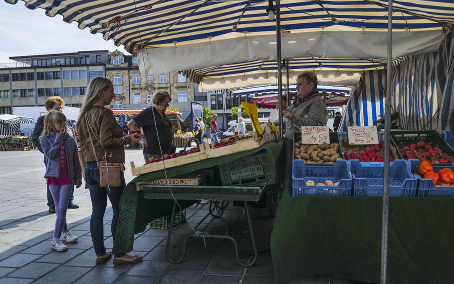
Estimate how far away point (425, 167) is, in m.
2.988
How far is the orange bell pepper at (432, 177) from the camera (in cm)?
285.0
